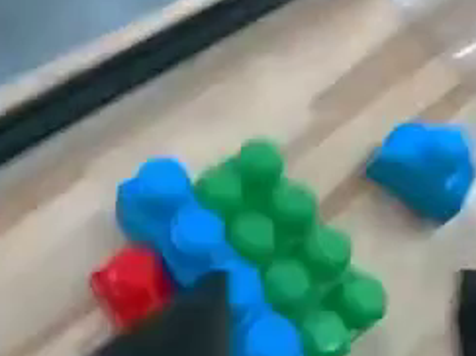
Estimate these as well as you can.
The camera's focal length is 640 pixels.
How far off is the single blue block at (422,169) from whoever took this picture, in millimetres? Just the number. 394
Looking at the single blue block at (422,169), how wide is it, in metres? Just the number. 0.062
